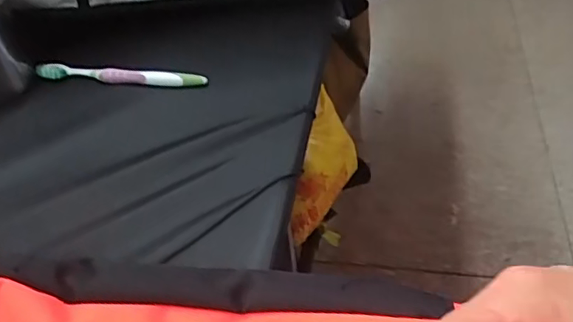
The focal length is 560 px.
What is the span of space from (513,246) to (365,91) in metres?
0.57

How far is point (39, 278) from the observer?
0.33 meters

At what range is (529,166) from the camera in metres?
1.52

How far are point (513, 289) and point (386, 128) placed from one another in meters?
1.36

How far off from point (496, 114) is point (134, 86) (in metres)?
1.33

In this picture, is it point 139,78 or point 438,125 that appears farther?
point 438,125

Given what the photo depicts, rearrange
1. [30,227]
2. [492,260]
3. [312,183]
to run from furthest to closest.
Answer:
[492,260] → [312,183] → [30,227]

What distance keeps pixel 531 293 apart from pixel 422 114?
1.43 metres

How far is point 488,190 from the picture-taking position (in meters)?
1.44

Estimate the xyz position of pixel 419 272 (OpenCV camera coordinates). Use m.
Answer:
(0.308, 0.258, 1.293)

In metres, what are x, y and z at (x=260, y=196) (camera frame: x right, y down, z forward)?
(-0.021, 0.028, 0.440)

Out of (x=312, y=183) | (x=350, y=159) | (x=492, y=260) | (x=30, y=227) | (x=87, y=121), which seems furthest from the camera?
(x=492, y=260)

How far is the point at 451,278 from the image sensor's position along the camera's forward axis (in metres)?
1.29

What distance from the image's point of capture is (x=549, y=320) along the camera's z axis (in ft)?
0.68

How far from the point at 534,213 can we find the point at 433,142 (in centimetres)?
31.3

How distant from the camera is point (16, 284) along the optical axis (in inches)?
12.57

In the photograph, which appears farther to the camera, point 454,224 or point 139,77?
point 454,224

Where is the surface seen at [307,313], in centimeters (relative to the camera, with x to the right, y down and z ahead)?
(1.2, 8.7, 32.1)

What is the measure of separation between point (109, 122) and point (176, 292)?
262 mm

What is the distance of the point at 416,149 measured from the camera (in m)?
1.55

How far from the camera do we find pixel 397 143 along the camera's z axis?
1.56 meters

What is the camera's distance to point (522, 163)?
1523 mm

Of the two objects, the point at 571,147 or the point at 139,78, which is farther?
the point at 571,147
